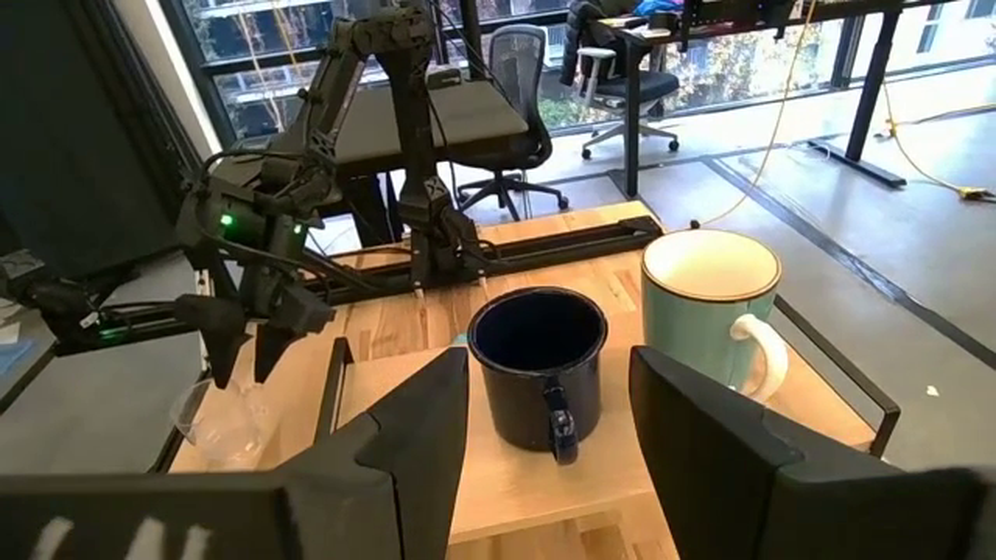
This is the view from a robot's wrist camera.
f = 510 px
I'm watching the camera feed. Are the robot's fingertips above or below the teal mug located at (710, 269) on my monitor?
In the frame, the robot's fingertips are below the teal mug located at (710, 269).
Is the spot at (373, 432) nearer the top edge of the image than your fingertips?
No.
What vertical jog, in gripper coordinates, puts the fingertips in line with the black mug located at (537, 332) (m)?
You'd move 0.131 m down.
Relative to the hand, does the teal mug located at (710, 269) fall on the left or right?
Should be right.
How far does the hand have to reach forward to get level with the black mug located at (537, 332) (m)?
0.281 m from the fingertips.
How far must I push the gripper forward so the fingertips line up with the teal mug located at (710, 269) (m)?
0.239 m ahead.
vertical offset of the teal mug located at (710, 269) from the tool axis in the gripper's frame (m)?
The gripper should go 0.061 m down.
